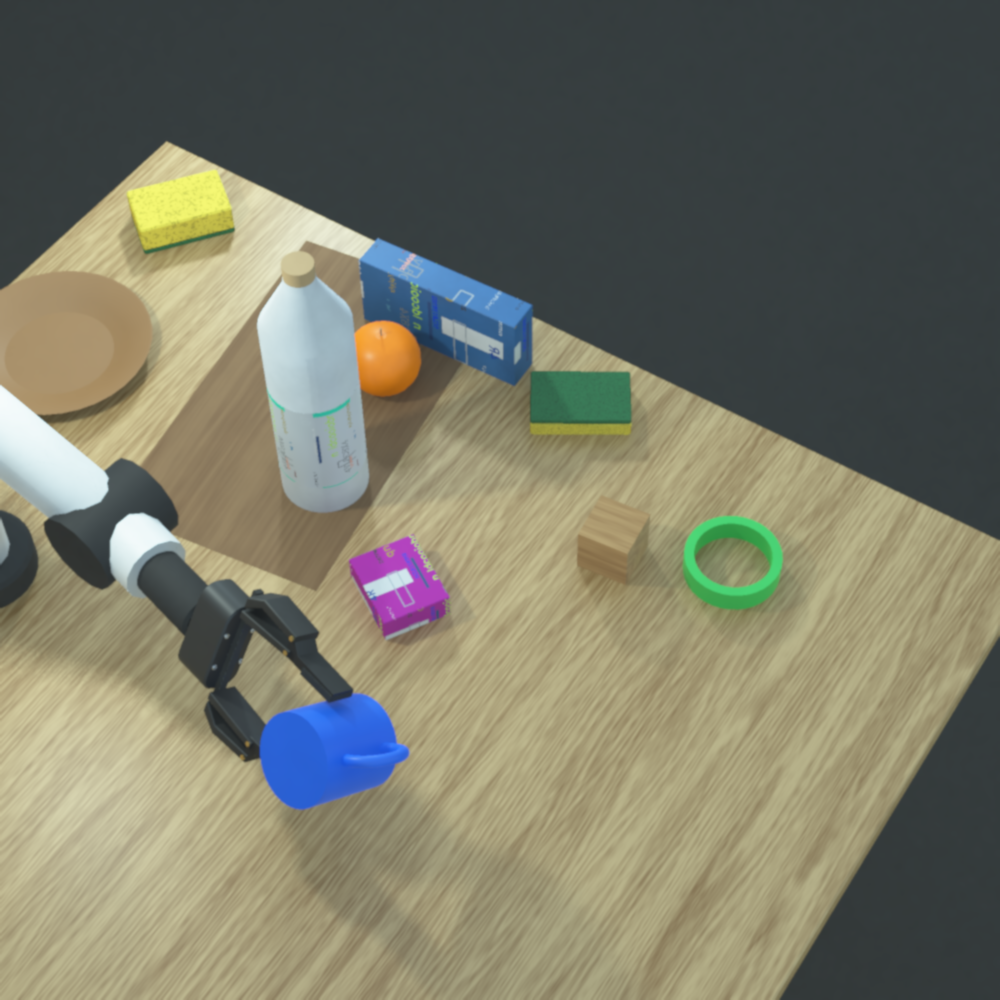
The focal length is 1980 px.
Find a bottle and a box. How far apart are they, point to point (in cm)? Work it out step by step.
Bottle: pixel (313, 389), depth ≈ 183.4 cm
Box: pixel (399, 586), depth ≈ 189.4 cm
Gap across the image ≈ 20.0 cm
Depth gap = 189.4 − 183.4 = 6.0 cm
Straight-line distance = √(gap across the image² + depth gap²) = √(20.0² + 6.0²) = 20.9 cm
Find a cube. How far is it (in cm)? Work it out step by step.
Location: (613, 539)
Edges: (599, 573), (626, 505)
Size in the image = √((626 − 599)² + (573 − 505)²) = 73 px
Physical size ≈ 7.1 cm
Distance from the camera = focal length × physical size ÷ size in the image = 1980 × 7.1 ÷ 73 = 192.6 cm
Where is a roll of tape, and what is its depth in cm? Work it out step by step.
Location: (735, 531)
Edges: (683, 563), (781, 563)
Size in the image = 781 − 683 = 98 px
Physical size ≈ 9.4 cm
Distance from the camera = focal length × physical size ÷ size in the image = 1980 × 9.4 ÷ 98 = 189.9 cm
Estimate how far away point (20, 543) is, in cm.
192.3
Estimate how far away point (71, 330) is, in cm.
213.1
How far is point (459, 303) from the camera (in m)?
2.030
